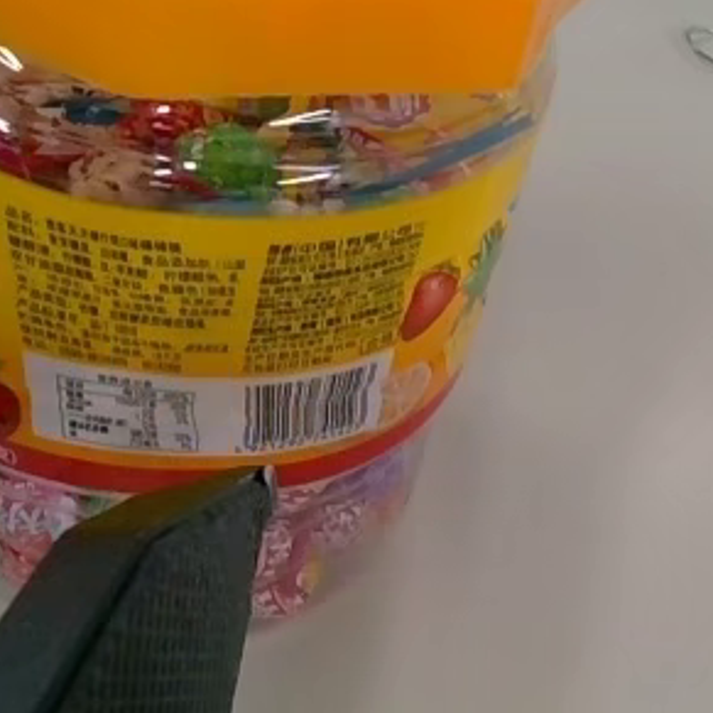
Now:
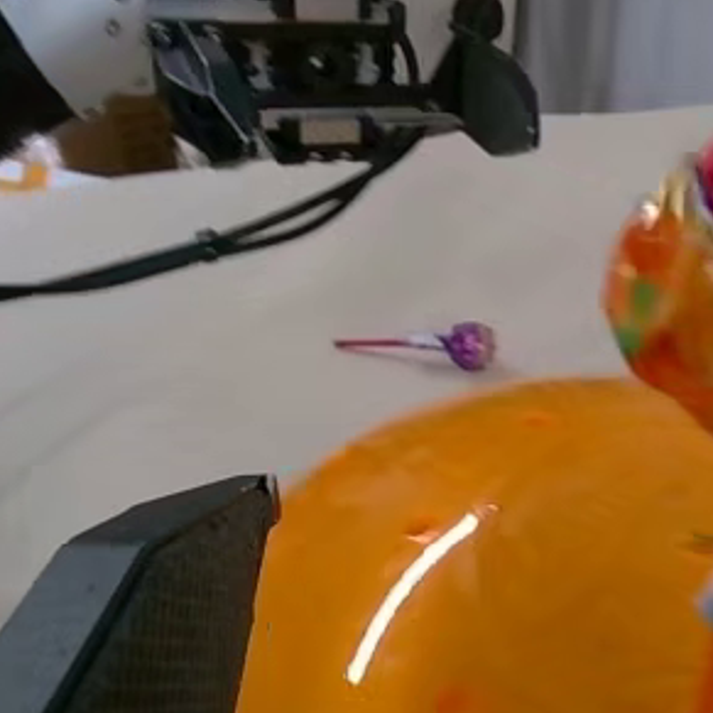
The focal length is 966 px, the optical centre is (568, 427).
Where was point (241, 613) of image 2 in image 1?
on the gripper
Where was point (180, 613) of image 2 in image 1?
on the gripper
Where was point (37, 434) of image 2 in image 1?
out of view
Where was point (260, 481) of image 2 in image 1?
on the gripper
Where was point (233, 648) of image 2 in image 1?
on the gripper
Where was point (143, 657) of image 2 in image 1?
on the gripper
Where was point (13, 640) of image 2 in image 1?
on the gripper
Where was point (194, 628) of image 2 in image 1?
on the gripper
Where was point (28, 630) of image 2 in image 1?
on the gripper
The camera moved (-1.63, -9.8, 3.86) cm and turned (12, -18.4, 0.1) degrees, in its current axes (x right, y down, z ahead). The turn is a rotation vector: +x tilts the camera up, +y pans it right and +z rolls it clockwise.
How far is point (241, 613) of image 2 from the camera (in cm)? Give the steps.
Match in image 1: it moves with the camera, so can't triangulate
Depth ≈ 9.3 cm
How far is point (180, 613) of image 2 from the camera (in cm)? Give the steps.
Match in image 1: it moves with the camera, so can't triangulate
Depth ≈ 7.8 cm
